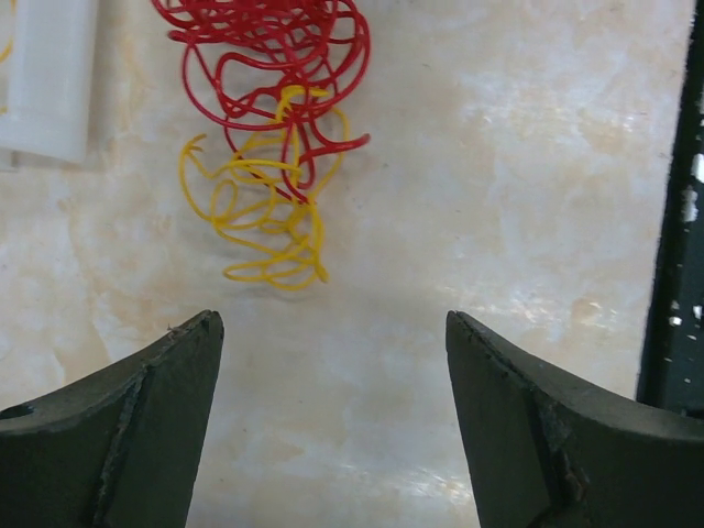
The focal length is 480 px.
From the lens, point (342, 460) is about 208 millimeters away.
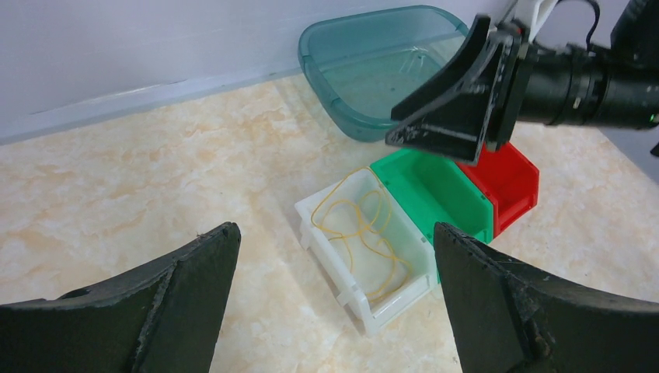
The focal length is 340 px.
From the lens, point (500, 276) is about 87 millimeters away.
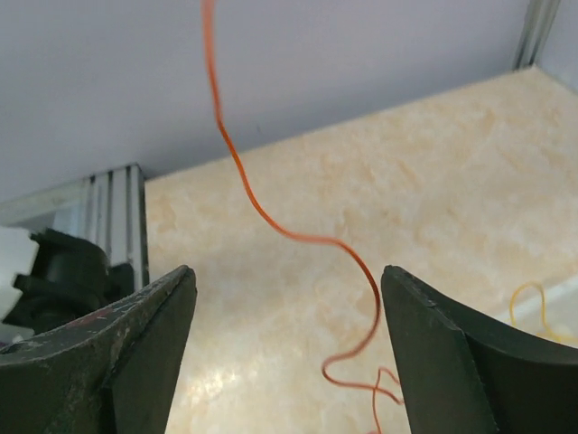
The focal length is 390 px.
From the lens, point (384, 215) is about 509 millimeters away.
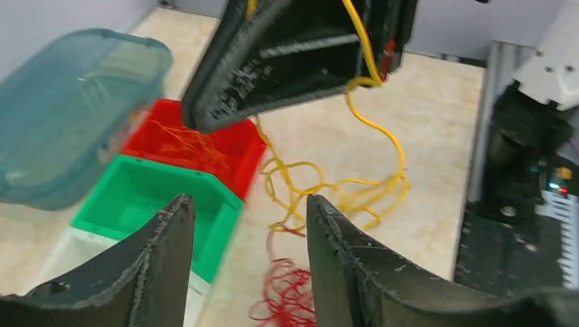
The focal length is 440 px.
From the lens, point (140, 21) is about 958 millimeters away.
